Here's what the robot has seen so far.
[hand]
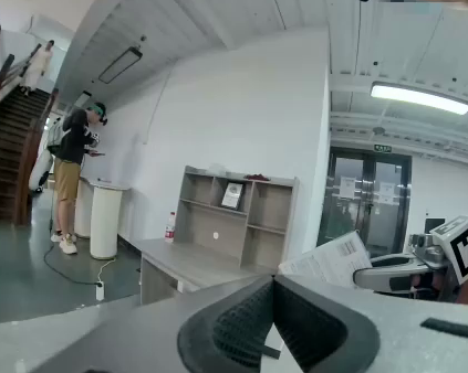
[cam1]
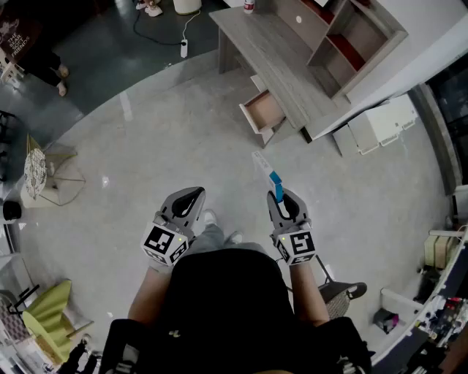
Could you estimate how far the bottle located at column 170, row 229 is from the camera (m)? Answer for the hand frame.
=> Roughly 1.21 metres.
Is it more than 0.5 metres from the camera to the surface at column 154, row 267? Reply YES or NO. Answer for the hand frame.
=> YES.
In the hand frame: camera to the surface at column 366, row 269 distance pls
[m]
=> Roughly 0.17 metres.
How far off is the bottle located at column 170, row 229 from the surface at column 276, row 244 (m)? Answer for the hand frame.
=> Roughly 0.77 metres.
